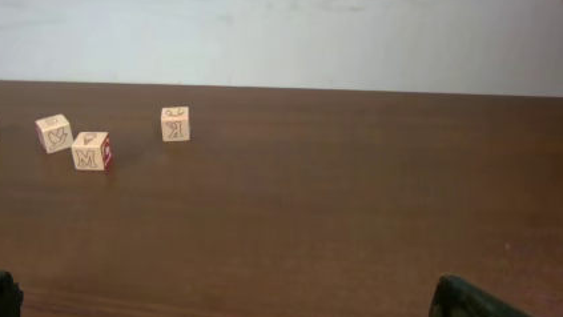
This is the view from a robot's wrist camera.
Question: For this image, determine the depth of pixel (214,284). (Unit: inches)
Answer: Estimated at 12.4in.

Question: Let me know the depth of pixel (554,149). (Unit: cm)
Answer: 51.1cm from the camera.

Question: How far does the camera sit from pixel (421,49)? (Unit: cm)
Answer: 60.0cm.

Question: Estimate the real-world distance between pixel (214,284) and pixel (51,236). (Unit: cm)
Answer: I get 14.7cm.

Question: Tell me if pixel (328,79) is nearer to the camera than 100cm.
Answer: yes

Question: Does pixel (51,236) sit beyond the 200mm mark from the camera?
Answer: yes

